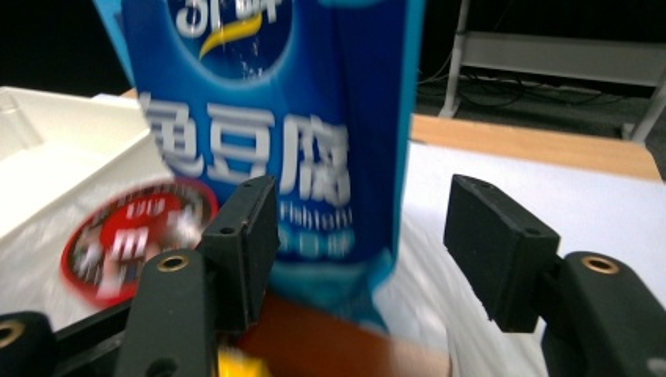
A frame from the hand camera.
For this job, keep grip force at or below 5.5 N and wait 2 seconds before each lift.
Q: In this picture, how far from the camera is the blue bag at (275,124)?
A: 14.6 cm.
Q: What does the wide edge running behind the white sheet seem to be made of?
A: Wood, or something wood-like.
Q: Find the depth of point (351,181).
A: 14.6 cm.
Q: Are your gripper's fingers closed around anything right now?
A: No, they're open.
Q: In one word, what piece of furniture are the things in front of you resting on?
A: Table
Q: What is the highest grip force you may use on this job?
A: I may use a grip force of up to 5.5 N.
